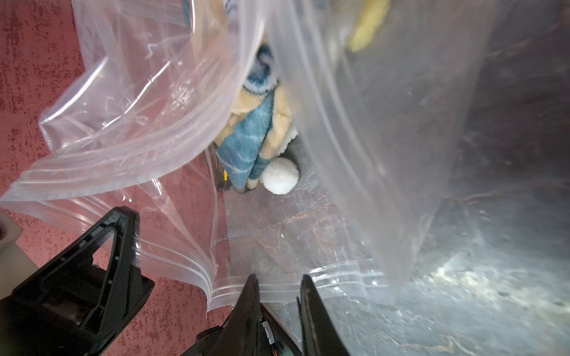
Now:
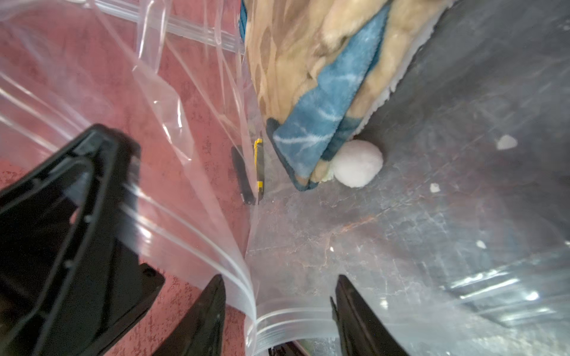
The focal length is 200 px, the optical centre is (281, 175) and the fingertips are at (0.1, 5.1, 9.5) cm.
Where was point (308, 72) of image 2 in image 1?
[228, 121]
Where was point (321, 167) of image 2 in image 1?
[252, 182]
